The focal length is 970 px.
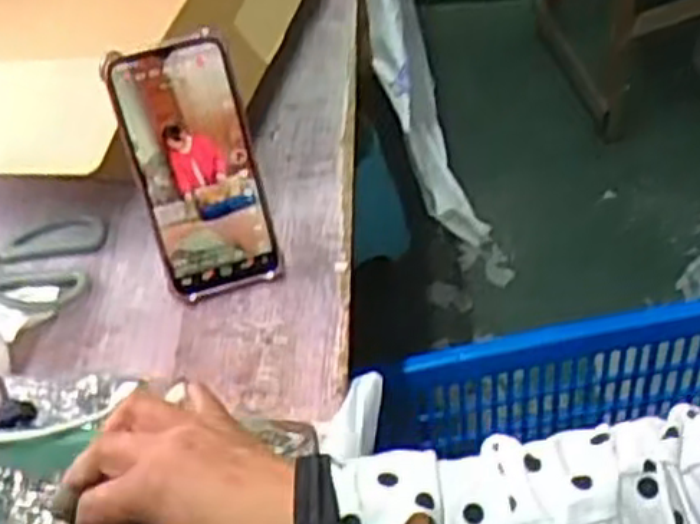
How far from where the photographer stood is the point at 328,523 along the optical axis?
40.7 centimetres

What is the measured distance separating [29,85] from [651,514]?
52.4cm

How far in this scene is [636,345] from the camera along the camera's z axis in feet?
3.53

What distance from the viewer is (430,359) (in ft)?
3.43

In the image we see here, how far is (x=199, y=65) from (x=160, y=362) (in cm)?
19.5

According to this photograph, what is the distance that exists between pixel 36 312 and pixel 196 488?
0.30 metres

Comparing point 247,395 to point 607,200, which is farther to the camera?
point 607,200

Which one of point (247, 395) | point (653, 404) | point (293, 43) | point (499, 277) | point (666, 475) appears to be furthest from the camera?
point (499, 277)

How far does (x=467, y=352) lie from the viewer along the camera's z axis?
104.7 centimetres

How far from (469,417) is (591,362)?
15.5cm

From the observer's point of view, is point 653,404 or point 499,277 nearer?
point 653,404

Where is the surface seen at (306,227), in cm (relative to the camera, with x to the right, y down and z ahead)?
(-3.1, -2.5, 70.7)

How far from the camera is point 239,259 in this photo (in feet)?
2.19

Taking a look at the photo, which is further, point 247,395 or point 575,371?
point 575,371

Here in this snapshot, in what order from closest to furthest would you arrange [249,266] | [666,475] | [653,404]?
[666,475] → [249,266] → [653,404]

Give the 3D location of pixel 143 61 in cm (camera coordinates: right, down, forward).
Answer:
(-12.8, -12.5, 61.0)

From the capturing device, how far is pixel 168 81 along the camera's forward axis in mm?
620

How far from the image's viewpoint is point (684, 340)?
109.3cm

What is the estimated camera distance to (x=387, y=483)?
0.42 meters

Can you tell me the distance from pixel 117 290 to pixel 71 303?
0.03 meters

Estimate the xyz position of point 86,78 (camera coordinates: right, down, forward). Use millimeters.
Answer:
(-187, -130, 698)

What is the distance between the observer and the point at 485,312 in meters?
1.67

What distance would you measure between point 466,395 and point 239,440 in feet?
2.21
